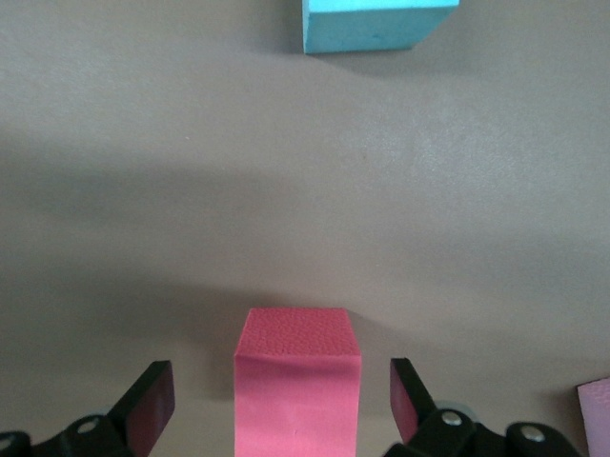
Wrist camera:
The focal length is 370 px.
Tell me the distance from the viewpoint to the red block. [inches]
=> 6.5 inches
